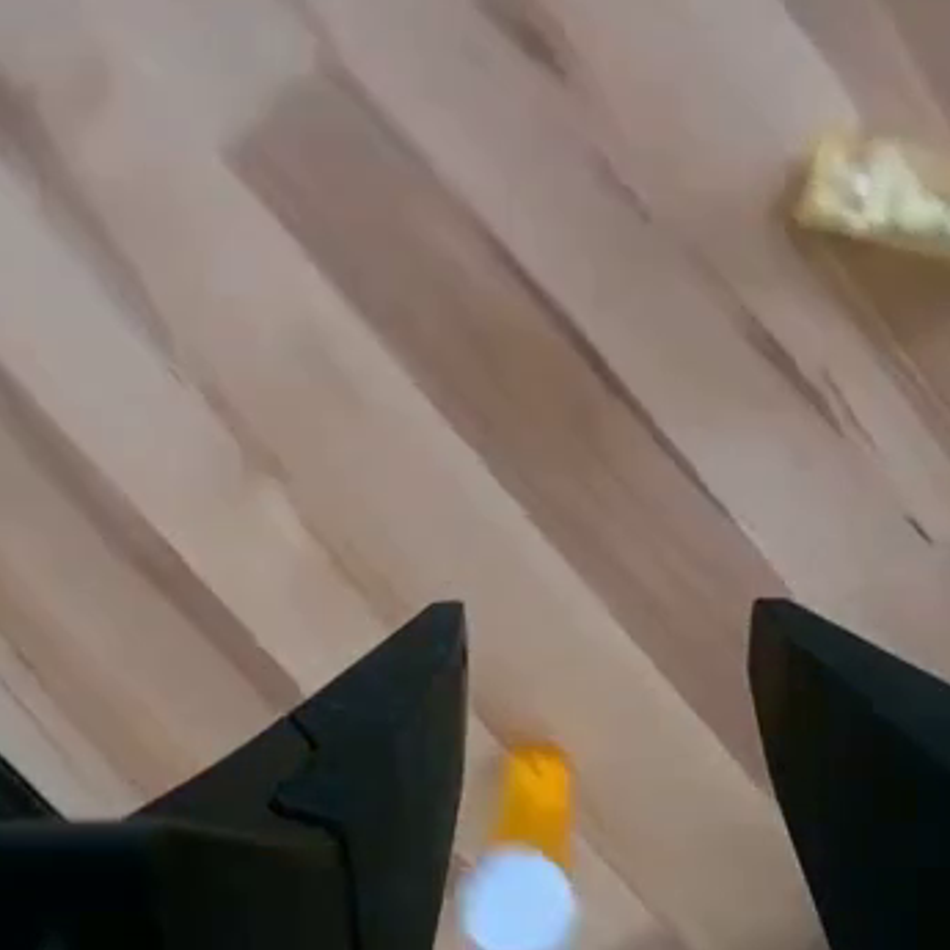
Which direction must the bottle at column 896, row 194 be moved, horizontally, to be centred in the photograph?

Left.

Compared to the bottle, is the white cap at column 516, row 896 down or up on screen?

Down.

Direction check: does moving the bottle to the white cap at column 516, row 896 mean going left or right in the image?

Left.

Moving the gripper 7 inches ahead, are its fingertips carried past the white cap at column 516, row 896?

Yes.

